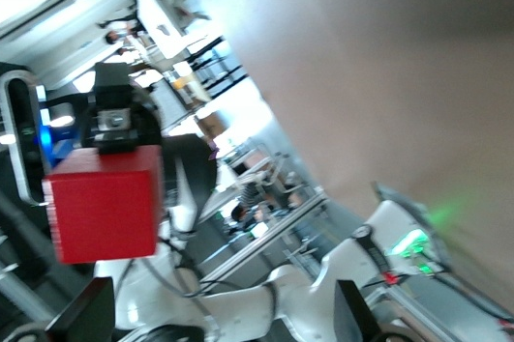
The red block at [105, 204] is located 7cm from the end effector's fingertips.
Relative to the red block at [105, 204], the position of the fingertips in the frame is lower.
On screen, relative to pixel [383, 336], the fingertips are higher.
